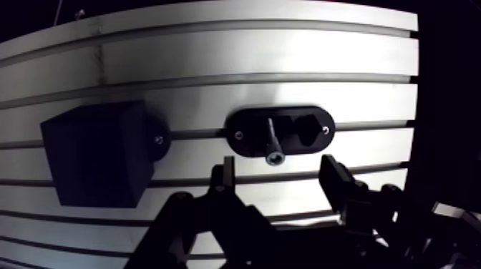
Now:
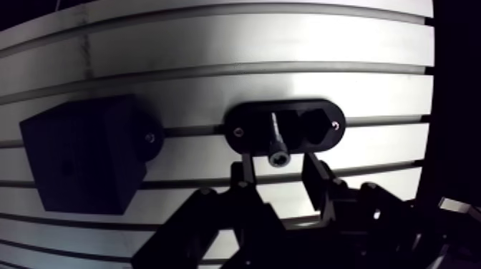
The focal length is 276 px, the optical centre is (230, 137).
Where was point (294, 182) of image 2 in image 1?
[288, 182]
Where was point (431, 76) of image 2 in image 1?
[416, 85]
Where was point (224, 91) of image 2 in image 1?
[225, 98]
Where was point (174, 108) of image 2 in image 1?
[180, 113]
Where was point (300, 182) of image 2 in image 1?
[294, 182]
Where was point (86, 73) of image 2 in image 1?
[99, 80]
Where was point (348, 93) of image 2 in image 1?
[338, 100]
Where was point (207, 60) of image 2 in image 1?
[211, 70]
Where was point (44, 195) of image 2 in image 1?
[61, 191]
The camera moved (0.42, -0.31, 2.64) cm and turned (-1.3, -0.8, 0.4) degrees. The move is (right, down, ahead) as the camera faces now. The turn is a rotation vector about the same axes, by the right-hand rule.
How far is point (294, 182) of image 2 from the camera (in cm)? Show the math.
Match in image 1: (288, 182)
Lens distortion: small
Corrected for the turn = (288, 182) rotated by (1.3, 0.8, -0.4) degrees = (292, 175)
Parallax in y = 175 - 182 = -7 px, too small to triangulate
Depth by eye: about 25.0 cm
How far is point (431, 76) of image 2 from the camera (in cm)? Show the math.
Match in image 1: (416, 85)
Lens distortion: too large to triangulate
Depth by eye: about 21.8 cm
